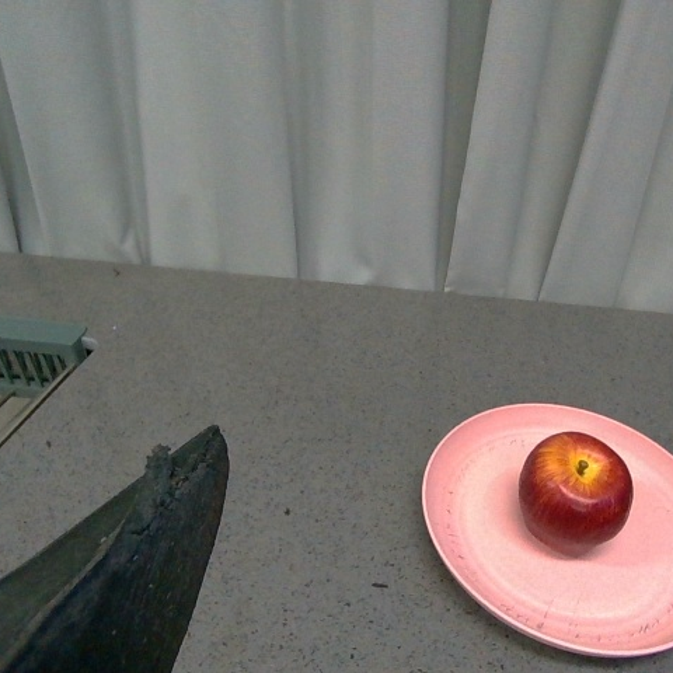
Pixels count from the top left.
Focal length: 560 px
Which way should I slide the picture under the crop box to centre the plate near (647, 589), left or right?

left

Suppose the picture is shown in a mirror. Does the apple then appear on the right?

no

